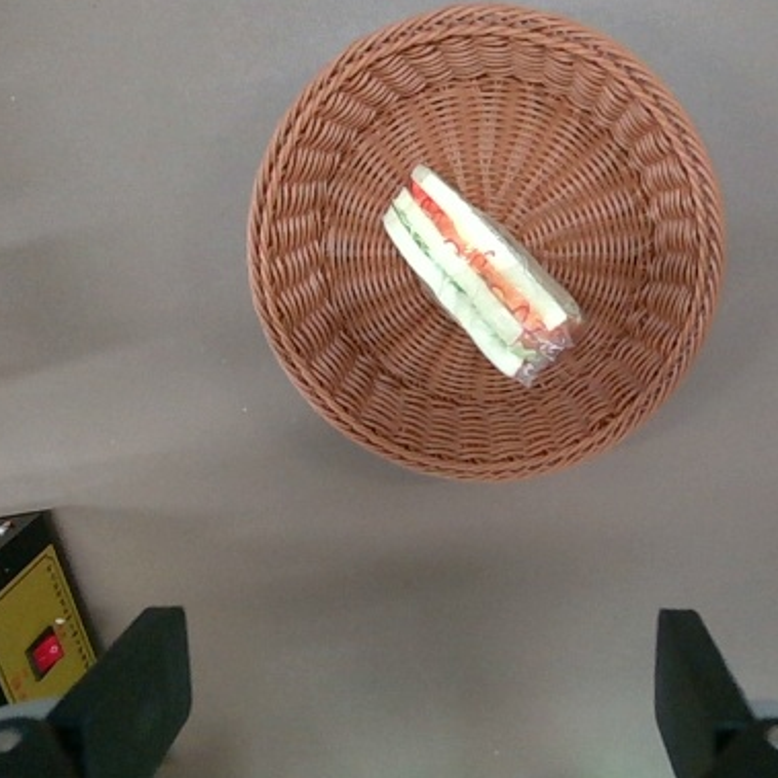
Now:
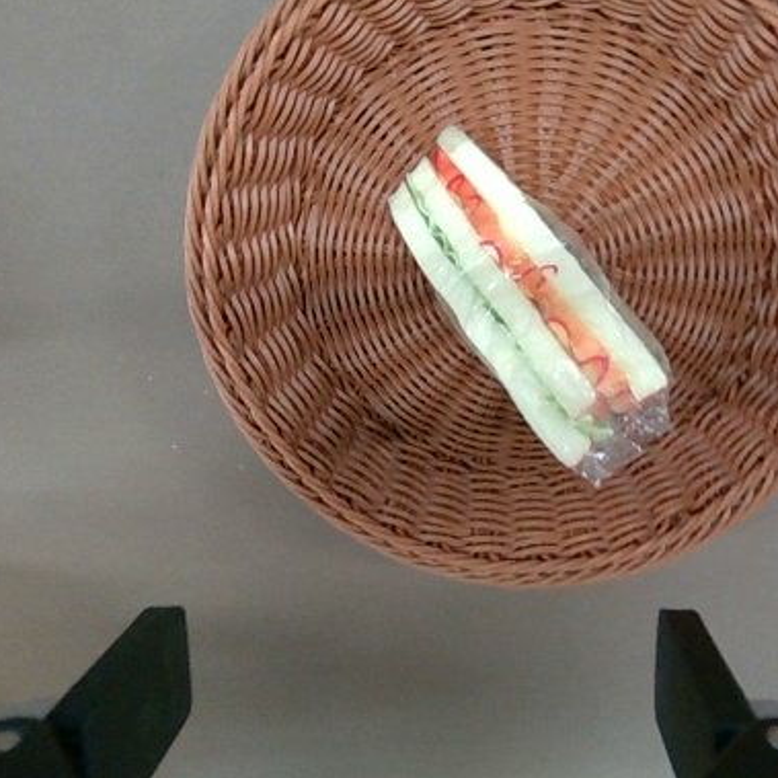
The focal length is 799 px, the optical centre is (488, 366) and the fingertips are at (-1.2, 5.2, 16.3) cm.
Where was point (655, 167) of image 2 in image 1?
[563, 178]
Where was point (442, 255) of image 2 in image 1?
[420, 252]
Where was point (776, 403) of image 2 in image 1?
[664, 333]
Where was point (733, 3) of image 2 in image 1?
[595, 68]
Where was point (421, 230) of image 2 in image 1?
[405, 237]
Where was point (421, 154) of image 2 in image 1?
[401, 185]
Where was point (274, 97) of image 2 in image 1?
[299, 157]
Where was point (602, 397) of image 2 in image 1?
[527, 330]
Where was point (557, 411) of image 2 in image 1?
[499, 342]
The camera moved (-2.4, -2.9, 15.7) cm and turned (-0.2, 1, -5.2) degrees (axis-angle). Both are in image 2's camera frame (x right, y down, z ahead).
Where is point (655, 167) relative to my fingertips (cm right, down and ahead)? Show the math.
Same point in image 1: (563, 178)
Lens distortion: small
Corrected for the turn = (563, 178) rotated by (0.2, -1, 5.2) degrees = (566, 182)
Shift in x = 566 - 655 = -89 px
Pixels from centre = 566 - 488 = 78 px
Depth = (focal length * move right - pixels from centre * move ahead) / shift = (799 * (-2.4) - 78 * 15.7) / (-89) = (-1917.6 - 1224.6) / (-89) = -3142.2 / (-89) = 35.3 cm
Right of the camera = (x - centre x) * depth / focal length = (655 - 488) * 35.3 / 799 = 7.4 cm
Down from the camera = (y - centre y) * depth / focal length = (167 - 366) * 35.3 / 799 = -8.8 cm
From the fingertips = (right, down, depth) - fingertips = (7.4, -8.8, 35.3) - (-1.2, 5.2, 16.3) = (8.6, -14.0, 19.0) cm
Would closing now pinch that exact spot? no
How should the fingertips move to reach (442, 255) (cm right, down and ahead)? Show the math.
Same point in image 1: (420, 252)
Lens distortion: small
Corrected for the turn = (420, 252) rotated by (0.2, -1, 5.2) degrees = (417, 243)
Shift in x = 417 - 442 = -25 px
Pixels from centre = 417 - 488 = -71 px
Depth = (focal length * move right - pixels from centre * move ahead) / shift = (799 * (-2.4) - (-71) * 15.7) / (-25) = (-1917.6 - (-1114.7)) / (-25) = -802.9 / (-25) = 32.1 cm
Right of the camera = (x - centre x) * depth / focal length = (442 - 488) * 32.1 / 799 = -1.8 cm
Down from the camera = (y - centre y) * depth / focal length = (255 - 366) * 32.1 / 799 = -4.5 cm
From the fingertips = (right, down, depth) - fingertips = (-1.8, -4.5, 32.1) - (-1.2, 5.2, 16.3) = (-0.6, -9.7, 15.8) cm
Would closing now pinch that exact spot? no
